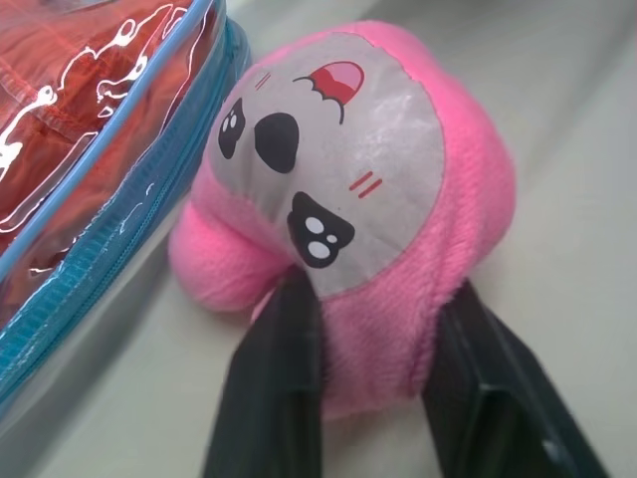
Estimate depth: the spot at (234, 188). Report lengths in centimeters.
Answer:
9.4 centimeters
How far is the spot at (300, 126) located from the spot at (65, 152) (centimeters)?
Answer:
8.3 centimeters
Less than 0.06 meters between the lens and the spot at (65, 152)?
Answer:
No
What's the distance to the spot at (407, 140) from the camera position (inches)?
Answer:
2.8 inches
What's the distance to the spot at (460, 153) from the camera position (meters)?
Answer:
0.069 meters
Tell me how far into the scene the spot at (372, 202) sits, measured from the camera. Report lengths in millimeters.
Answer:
69 millimeters
